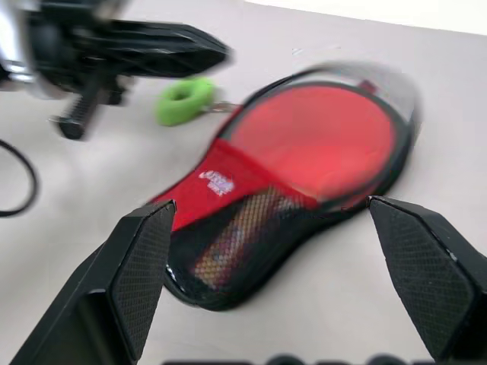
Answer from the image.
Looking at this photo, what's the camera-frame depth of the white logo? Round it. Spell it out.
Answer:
twenty-four centimetres
